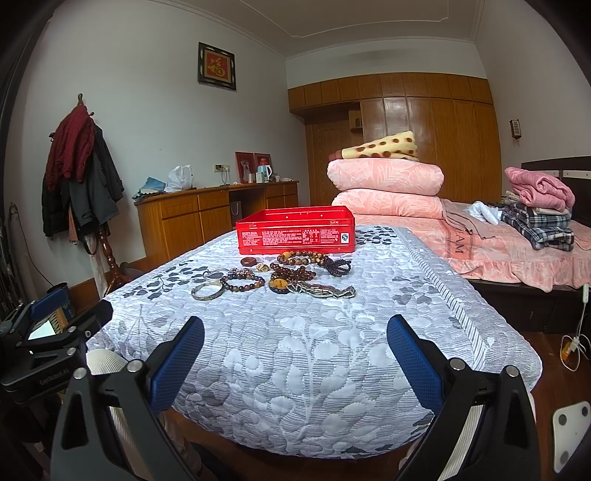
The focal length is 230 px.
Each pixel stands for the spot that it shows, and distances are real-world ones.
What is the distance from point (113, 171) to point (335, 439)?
2061 mm

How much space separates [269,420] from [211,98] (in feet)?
9.993

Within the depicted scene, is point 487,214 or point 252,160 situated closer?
point 487,214

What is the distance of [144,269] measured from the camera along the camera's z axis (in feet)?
5.829

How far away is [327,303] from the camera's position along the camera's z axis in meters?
0.259

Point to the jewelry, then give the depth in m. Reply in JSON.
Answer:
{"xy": [279, 273], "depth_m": 0.344}

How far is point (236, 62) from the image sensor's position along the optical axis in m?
2.355

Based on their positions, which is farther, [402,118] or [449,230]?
[402,118]

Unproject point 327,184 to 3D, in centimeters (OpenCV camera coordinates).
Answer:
(63.2, -132.1, 430.1)

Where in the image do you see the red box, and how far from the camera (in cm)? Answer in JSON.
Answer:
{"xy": [295, 231], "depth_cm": 44.3}

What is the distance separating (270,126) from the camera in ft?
10.755

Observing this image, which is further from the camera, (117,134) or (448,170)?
(448,170)

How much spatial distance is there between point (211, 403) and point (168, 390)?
0.540 ft

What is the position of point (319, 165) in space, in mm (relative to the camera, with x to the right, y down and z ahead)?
(473, -1733, 4291)

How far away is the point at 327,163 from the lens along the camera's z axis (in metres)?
4.188

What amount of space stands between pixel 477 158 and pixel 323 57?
317.0 cm

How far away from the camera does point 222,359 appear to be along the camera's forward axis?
7.31 inches

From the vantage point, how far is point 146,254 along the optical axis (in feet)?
5.915

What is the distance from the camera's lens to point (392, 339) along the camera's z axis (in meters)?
0.102
